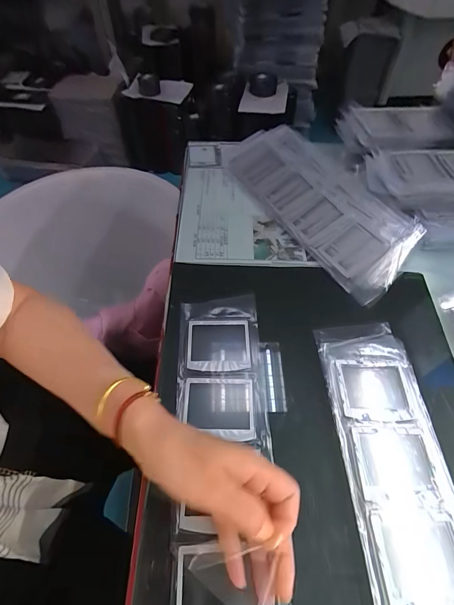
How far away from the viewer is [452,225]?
0.442 meters

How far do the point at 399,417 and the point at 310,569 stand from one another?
149 mm

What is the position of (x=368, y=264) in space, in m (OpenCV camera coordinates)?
(0.177, -0.048, 0.414)

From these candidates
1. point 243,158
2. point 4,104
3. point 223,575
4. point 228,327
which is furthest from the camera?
point 4,104

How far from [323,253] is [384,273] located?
0.257 ft

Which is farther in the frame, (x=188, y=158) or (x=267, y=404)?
(x=188, y=158)

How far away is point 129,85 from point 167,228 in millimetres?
1172

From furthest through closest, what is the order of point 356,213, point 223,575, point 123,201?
1. point 123,201
2. point 356,213
3. point 223,575

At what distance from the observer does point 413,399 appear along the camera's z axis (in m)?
0.320

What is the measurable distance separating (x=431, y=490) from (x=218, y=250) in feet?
1.095

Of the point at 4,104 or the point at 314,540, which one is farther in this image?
the point at 4,104

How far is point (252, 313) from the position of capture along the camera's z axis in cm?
38.4

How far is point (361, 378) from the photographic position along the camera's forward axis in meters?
0.330

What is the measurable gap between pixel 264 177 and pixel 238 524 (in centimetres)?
46.0

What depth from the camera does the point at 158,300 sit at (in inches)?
24.91

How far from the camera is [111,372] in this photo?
0.277m

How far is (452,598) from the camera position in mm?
235

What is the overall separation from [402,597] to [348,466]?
0.284 ft

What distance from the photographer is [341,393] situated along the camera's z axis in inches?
12.69

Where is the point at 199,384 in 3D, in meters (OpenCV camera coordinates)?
(-0.028, 0.082, 0.333)

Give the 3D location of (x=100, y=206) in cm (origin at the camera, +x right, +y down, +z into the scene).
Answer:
(-39.6, -30.0, 103.3)

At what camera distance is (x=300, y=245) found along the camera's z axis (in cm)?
44.9

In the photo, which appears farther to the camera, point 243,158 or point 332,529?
point 243,158
